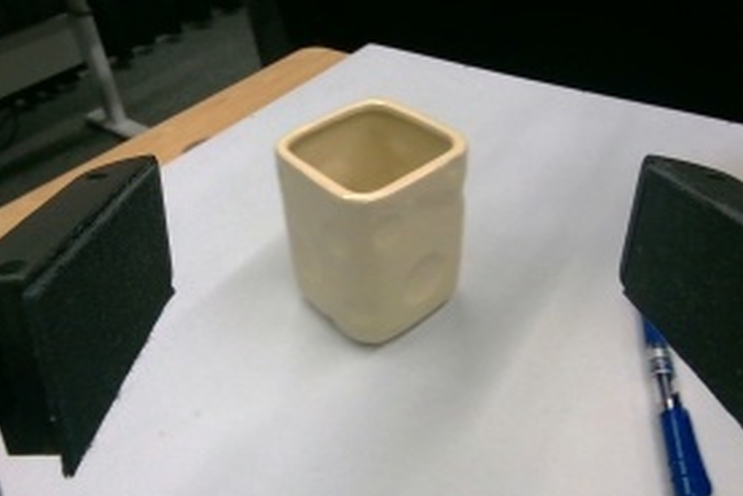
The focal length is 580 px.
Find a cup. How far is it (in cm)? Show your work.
Position in the image: (374, 162)
Edge pixels: (371, 100), (371, 341)
Size in the image = 341 − 100 = 241 px
Real size ≈ 13.6 cm
Depth = focal length × real size ÷ size in the image = 580 × 13.6 ÷ 241 = 32.7 cm
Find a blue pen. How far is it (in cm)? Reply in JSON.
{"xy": [685, 462], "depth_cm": 25.5}
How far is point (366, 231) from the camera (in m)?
0.274
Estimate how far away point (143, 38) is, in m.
2.399
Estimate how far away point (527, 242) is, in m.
0.391
